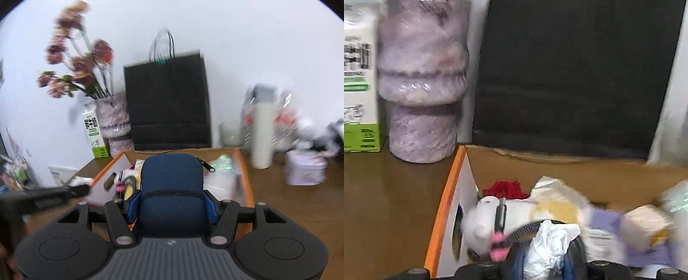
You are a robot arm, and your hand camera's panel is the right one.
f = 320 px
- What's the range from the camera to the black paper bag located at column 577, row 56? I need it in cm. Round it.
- 39 cm.
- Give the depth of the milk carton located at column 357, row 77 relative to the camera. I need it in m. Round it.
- 0.42 m.
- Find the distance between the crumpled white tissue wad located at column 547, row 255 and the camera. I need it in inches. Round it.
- 5 in.
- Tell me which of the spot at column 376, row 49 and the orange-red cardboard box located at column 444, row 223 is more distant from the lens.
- The spot at column 376, row 49.
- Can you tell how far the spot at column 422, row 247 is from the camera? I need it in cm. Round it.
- 30 cm.
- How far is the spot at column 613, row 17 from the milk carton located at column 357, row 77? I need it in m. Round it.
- 0.36 m.
